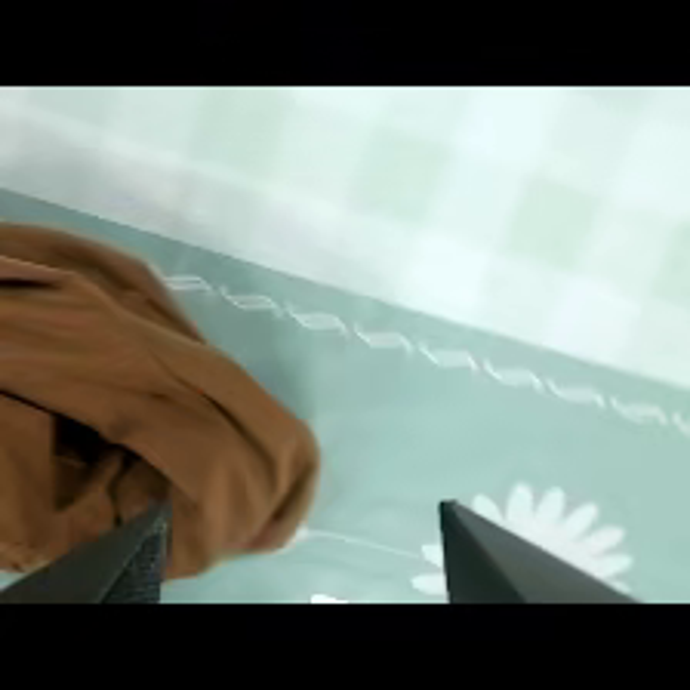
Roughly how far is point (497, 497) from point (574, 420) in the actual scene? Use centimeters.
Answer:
Best guess: 5.9 centimeters.
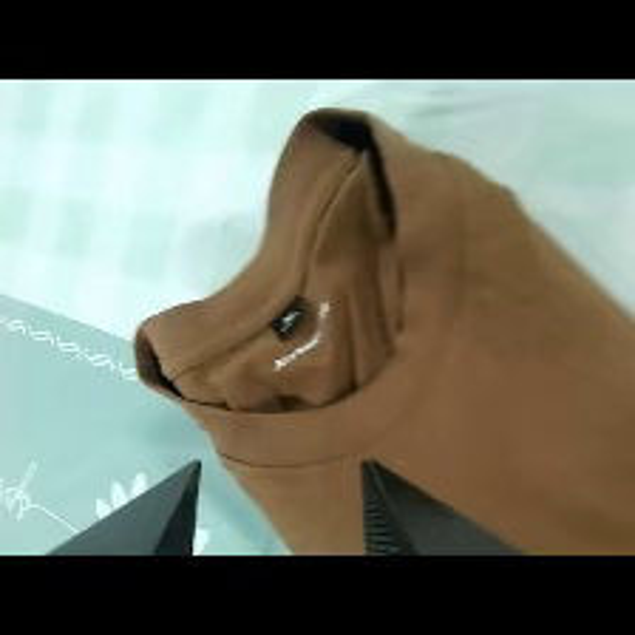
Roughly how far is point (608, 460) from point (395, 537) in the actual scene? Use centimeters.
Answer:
Best guess: 14.1 centimeters.
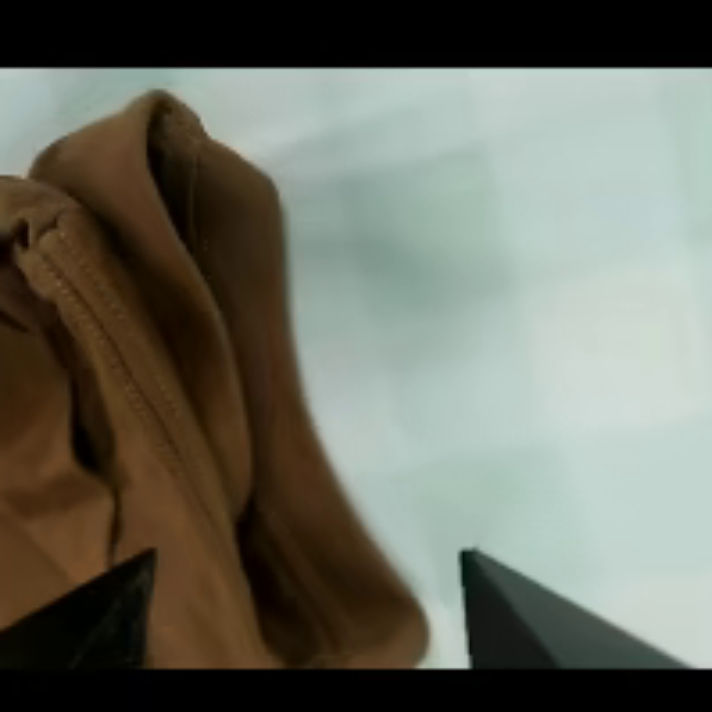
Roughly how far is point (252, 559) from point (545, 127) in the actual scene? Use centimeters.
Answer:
Best guess: 14.5 centimeters.
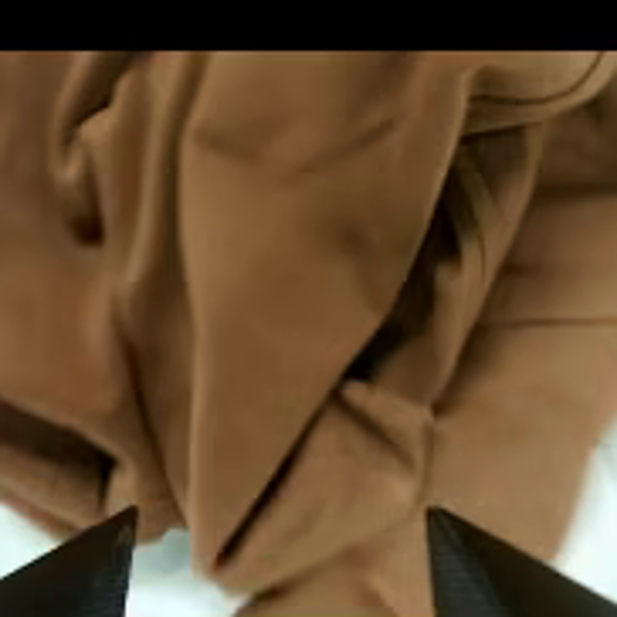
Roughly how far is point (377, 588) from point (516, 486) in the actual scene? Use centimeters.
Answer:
Best guess: 5.6 centimeters.
